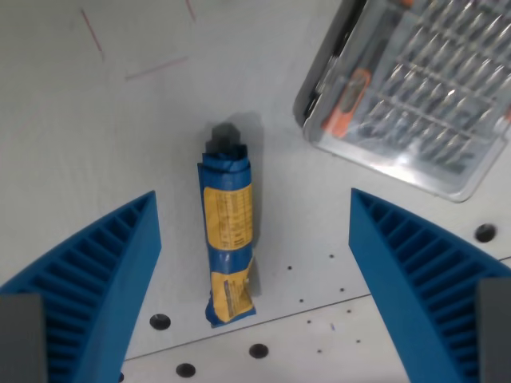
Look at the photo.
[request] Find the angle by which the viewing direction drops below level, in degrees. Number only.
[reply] 63
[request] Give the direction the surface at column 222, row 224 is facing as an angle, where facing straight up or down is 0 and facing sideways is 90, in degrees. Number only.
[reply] 19
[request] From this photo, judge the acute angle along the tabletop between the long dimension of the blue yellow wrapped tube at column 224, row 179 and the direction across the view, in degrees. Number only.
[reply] 90
